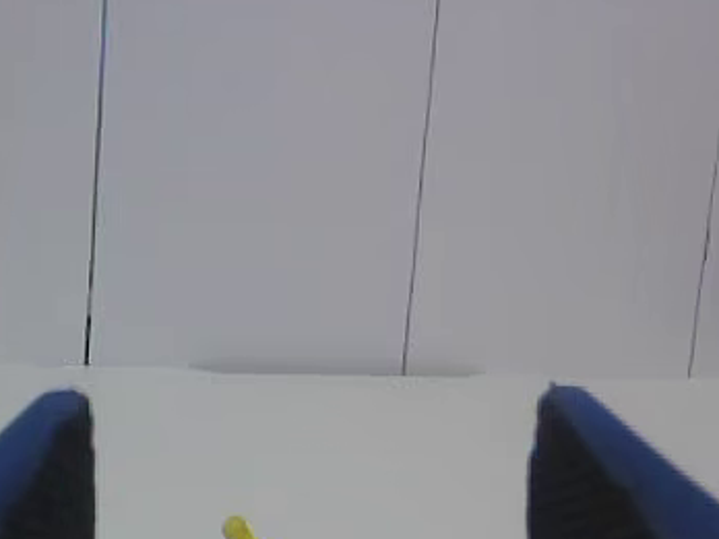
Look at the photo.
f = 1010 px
Operator: How far is the pale panelled wall at (248, 44) from me, looking through this camera (m)? Digits only.
Robot: 1.15
Operator: Quick one: depth of the spot at (290, 261) (m)? Digits only.
Robot: 1.22
Operator: What is the depth value of the spot at (660, 275) (m)? Digits only.
Robot: 1.33
